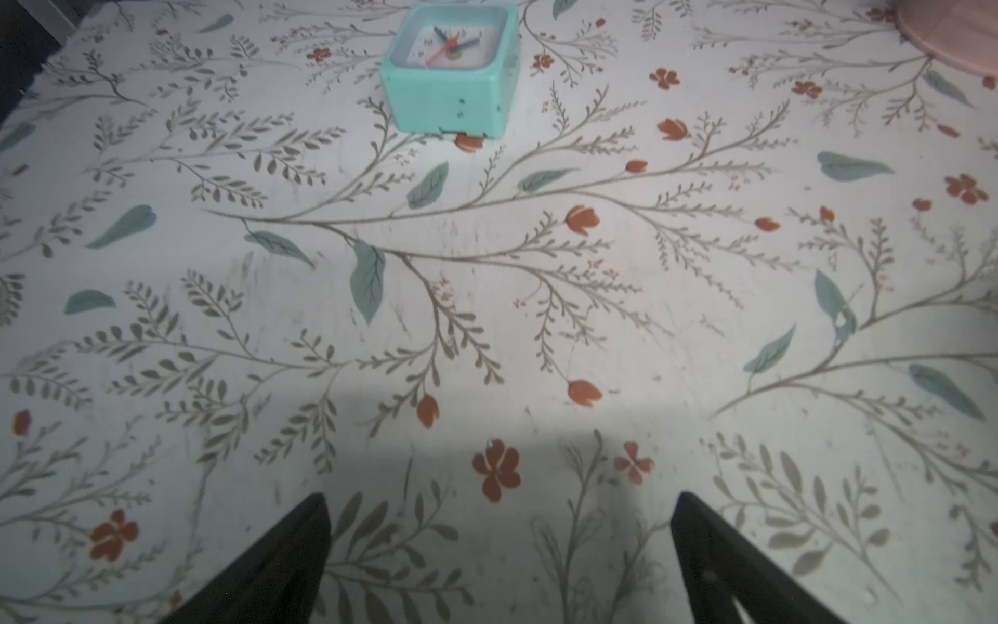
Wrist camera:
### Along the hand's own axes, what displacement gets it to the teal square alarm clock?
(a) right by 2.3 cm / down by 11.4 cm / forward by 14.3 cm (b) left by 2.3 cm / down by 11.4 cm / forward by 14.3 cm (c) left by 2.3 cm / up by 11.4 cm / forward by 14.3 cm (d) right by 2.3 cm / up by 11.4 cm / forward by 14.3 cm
c

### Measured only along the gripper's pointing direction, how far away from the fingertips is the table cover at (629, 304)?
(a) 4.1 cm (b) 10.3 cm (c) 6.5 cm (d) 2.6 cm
c

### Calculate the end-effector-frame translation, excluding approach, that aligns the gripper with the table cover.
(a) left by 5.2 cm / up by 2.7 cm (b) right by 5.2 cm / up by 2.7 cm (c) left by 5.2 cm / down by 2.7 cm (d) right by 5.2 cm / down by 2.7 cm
b

